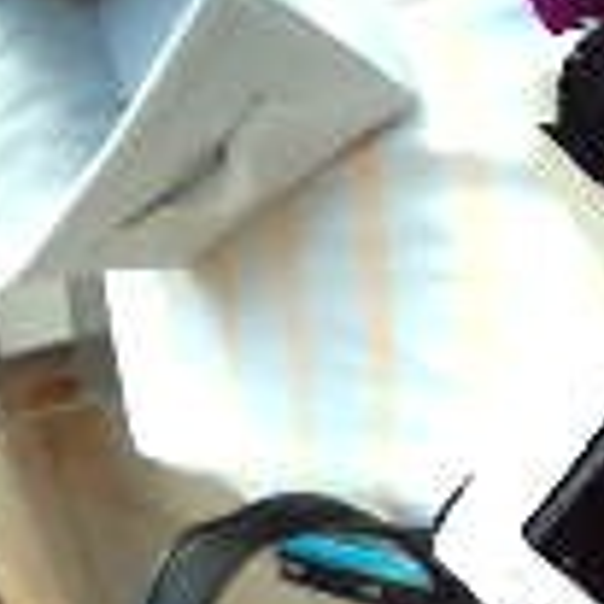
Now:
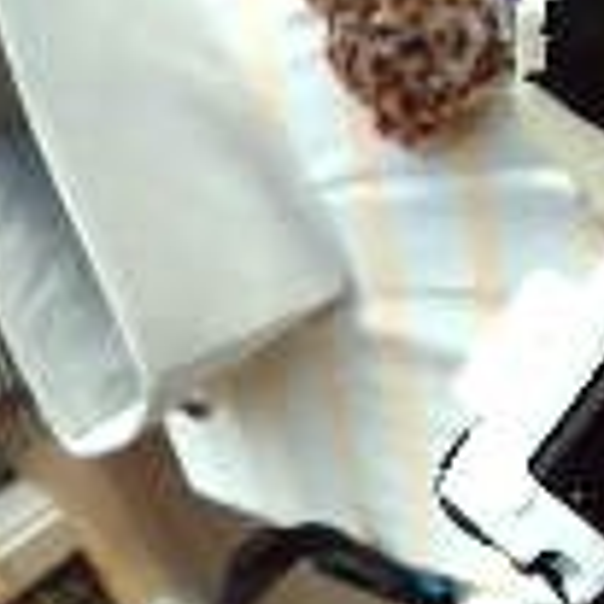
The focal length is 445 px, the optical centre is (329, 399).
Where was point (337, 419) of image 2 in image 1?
[371, 284]
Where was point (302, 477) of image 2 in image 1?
[302, 394]
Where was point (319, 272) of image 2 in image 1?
[390, 57]
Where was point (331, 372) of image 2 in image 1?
[373, 215]
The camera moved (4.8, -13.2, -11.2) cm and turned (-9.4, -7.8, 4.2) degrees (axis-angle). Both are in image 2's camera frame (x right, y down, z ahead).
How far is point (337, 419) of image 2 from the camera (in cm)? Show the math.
Same point in image 1: (371, 284)
Lens distortion: small
Without the rotation = (371, 284) rotated by (9.4, 7.8, -4.2) degrees = (426, 193)
Disparity in y = 193 - 419 = -226 px
Pixels from centre = 193 - 399 = -206 px
Depth = (focal length * move down - pixels from centre * move ahead) / disparity = (445 * (-13.2) - (-206) * (-11.2)) / (-226) = (-5874 - 2307.2) / (-226) = -8181.2 / (-226) = 36.2 cm
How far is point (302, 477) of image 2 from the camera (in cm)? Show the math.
Same point in image 1: (302, 394)
Lens distortion: small
Without the rotation = (302, 394) rotated by (9.4, 7.8, -4.2) degrees = (360, 320)
Disparity in y = 320 - 477 = -157 px
Pixels from centre = 320 - 399 = -79 px
Depth = (focal length * move down - pixels from centre * move ahead) / disparity = (445 * (-13.2) - (-79) * (-11.2)) / (-157) = (-5874 - 884.8) / (-157) = -6758.8 / (-157) = 43.0 cm
